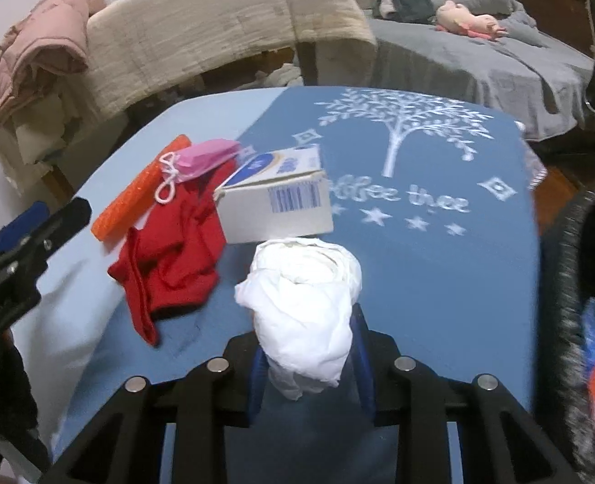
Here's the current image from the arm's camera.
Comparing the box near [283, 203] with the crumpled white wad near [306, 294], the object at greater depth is the box.
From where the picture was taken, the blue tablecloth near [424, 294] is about 15 cm away.
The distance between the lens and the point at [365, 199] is 20 cm.
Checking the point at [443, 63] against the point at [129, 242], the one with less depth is the point at [129, 242].
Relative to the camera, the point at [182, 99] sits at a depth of 208 cm.
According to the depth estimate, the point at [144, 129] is 43 cm from the camera.
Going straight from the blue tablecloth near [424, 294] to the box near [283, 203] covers 10 cm.
